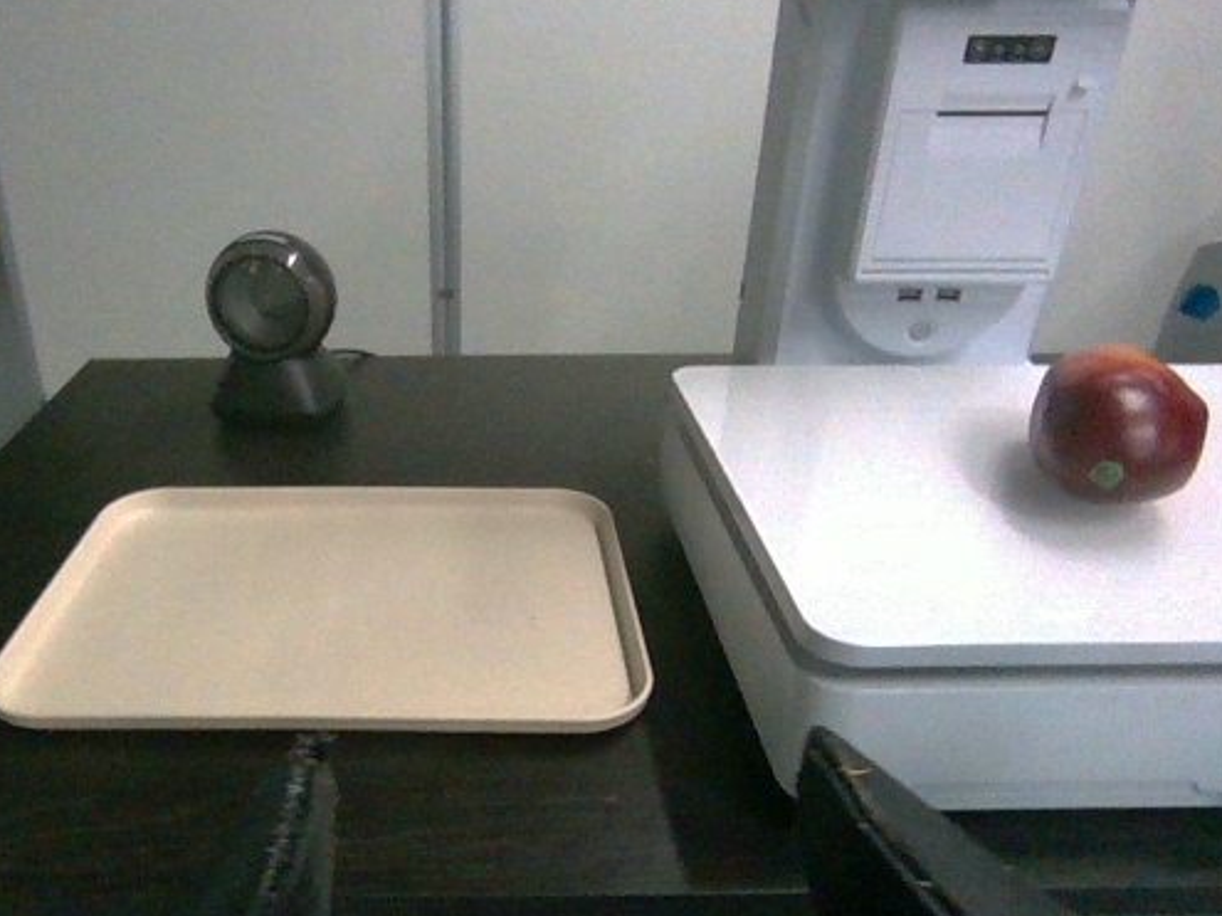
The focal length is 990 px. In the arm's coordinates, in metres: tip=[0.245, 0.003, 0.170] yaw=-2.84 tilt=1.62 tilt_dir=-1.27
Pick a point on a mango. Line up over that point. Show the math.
Mango: pixel (1117, 423)
Where the gripper would land: below the picture
Error right in the picture: about 0.249 m
Error up in the picture: about 0.293 m
Picture right, in the arm's axes = (cos(yaw), sin(yaw)) = (cos(-2.84), sin(-2.84)) = (-0.955, -0.297)
Picture up, in the arm's axes = (-sin(yaw), cos(yaw)) = (0.297, -0.955)
Move = error right * picture right + error up * picture up = 0.249 * (-0.955, -0.297) + 0.293 * (0.297, -0.955) = (-0.151, -0.354) m
New position = tip + move = (0.245, 0.003) + (-0.151, -0.354) = (0.094, -0.351) m
Distance to move = sqrt((-0.151)^2 + (-0.354)^2) = 0.385 m
Lined up to begin with (within 0.02 m)? 0.385 >= 0.02, so no
